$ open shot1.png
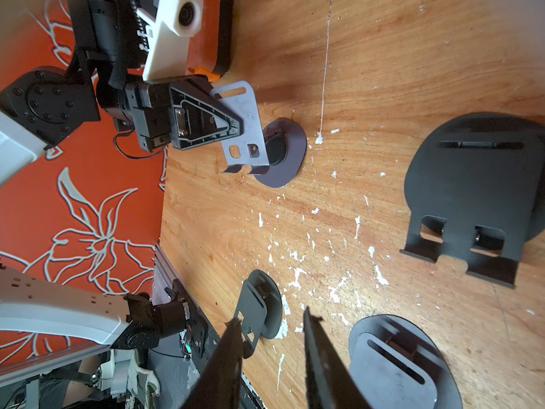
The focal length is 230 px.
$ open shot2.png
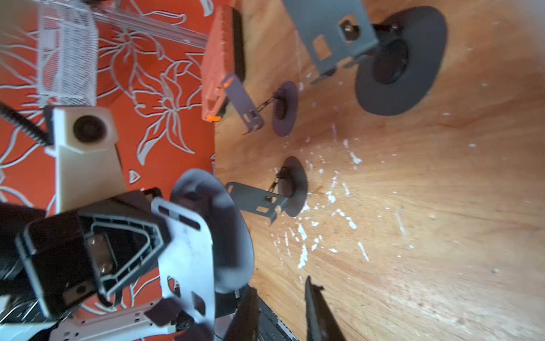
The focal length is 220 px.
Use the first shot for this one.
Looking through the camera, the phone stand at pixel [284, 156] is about 0.292 meters away.
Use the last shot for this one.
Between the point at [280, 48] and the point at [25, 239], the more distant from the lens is the point at [280, 48].
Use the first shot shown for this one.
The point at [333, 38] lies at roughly 0.246 meters from the camera.
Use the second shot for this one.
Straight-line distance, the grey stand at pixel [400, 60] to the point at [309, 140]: 0.143 meters.
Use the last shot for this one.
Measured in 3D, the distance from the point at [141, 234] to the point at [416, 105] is 0.242 meters.
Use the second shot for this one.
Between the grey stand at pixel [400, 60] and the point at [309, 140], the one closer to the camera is the grey stand at pixel [400, 60].
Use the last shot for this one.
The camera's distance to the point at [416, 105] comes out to 0.177 meters.
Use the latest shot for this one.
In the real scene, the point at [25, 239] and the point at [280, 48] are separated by 0.384 meters, point to point.
